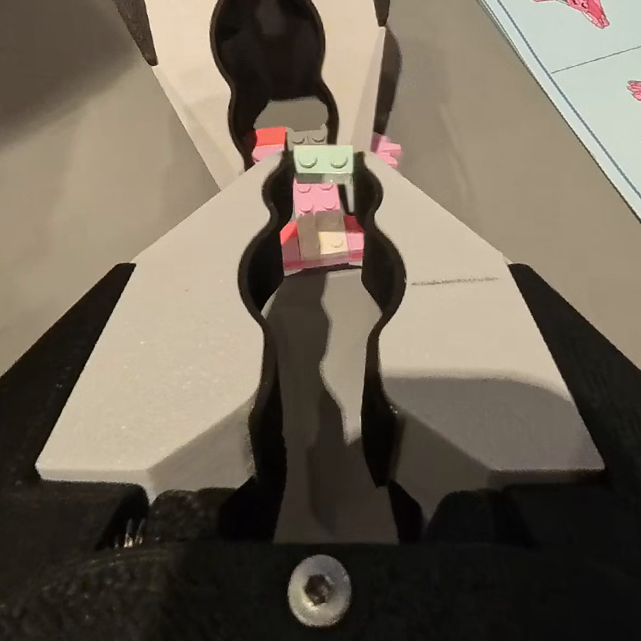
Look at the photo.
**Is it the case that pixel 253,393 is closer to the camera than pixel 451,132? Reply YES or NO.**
YES.

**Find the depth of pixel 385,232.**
~10.1 cm.

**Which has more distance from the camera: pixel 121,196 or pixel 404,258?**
Pixel 121,196.

